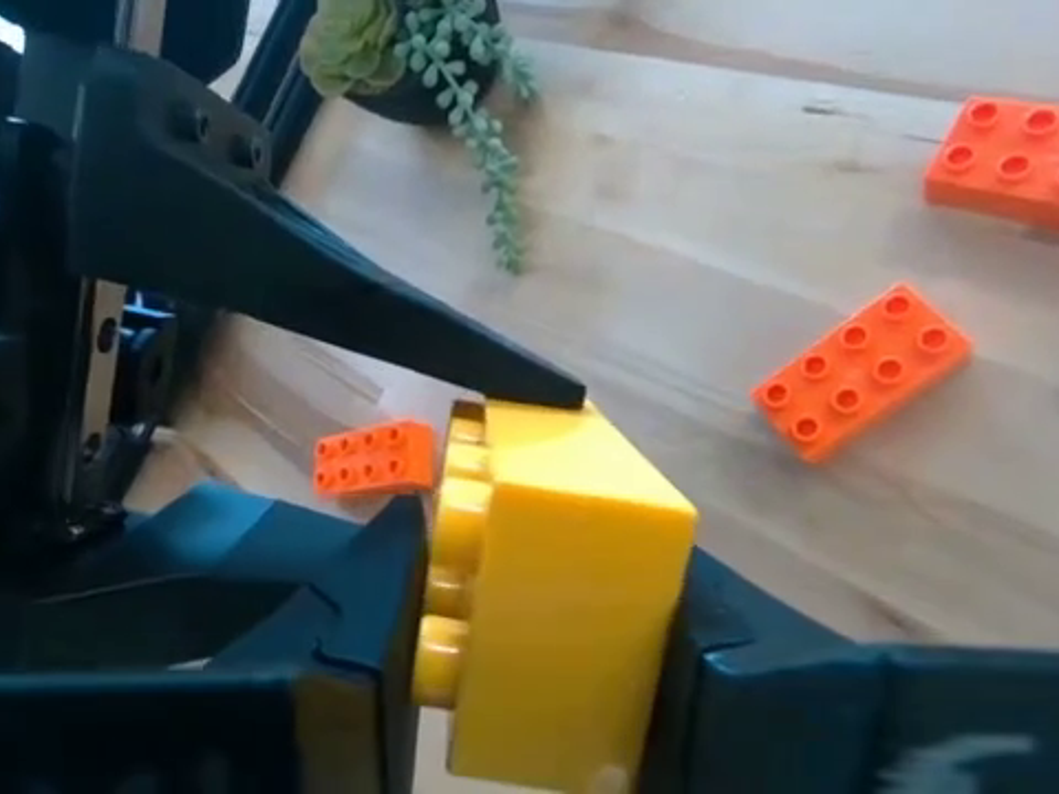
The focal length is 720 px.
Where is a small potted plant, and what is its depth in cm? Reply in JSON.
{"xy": [411, 56], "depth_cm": 35.1}
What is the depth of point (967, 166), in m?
0.242
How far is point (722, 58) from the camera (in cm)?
32.5
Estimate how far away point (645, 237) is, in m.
0.326
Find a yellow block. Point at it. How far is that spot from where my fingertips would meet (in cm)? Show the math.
Where the fingertips would meet: at (498, 520), depth ≈ 10.9 cm
Yellow block: at (563, 521), depth ≈ 7.3 cm
Ahead = object depth - fingertip depth = 7.3 - 10.9 = -3.6 cm
Right of the fingertips ≈ 0.3 cm
Down from the fingertips ≈ -0.6 cm
Total distance = √(ahead² + right² + down²) = √((-3.6)² + 0.3² + (-0.6)²) = 3.7 cm
